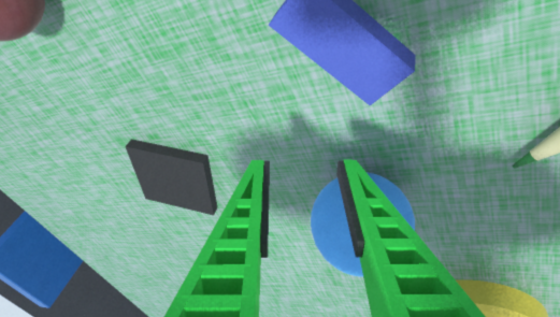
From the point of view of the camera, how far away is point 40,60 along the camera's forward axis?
238 mm

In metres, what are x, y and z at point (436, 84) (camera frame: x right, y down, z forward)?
(0.072, -0.034, 0.176)

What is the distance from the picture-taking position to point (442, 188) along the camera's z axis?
0.221 m

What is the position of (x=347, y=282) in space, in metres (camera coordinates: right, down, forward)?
(0.057, 0.103, 0.326)

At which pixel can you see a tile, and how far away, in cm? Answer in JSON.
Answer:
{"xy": [173, 175], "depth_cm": 27.2}

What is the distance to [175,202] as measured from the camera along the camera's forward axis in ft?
0.975

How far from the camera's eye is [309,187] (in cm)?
25.3

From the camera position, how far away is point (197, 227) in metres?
0.332

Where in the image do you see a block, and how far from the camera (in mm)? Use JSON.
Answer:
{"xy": [342, 38], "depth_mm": 156}

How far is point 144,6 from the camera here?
188 mm

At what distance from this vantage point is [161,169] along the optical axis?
27.1 centimetres

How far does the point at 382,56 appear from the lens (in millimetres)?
157

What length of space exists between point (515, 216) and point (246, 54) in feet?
0.577
